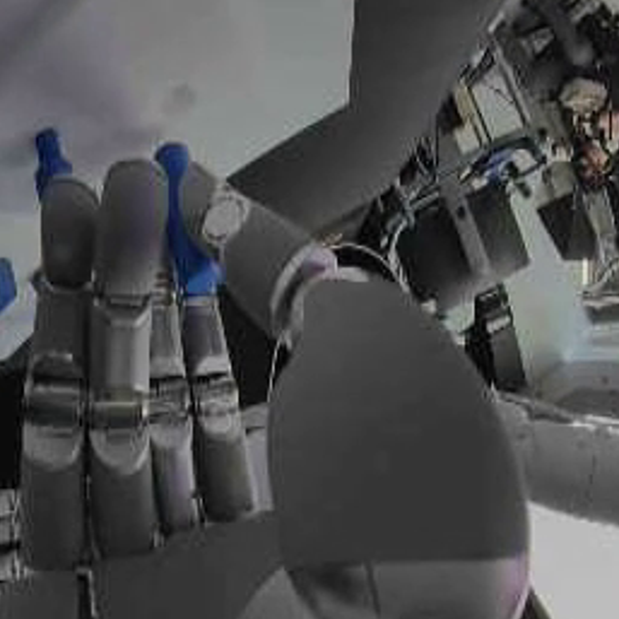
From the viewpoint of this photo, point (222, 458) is 10.2 cm away.
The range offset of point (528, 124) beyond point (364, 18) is 78.7 cm.
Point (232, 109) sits 14.1 cm from the camera.
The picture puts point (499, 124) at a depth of 241.9 cm.
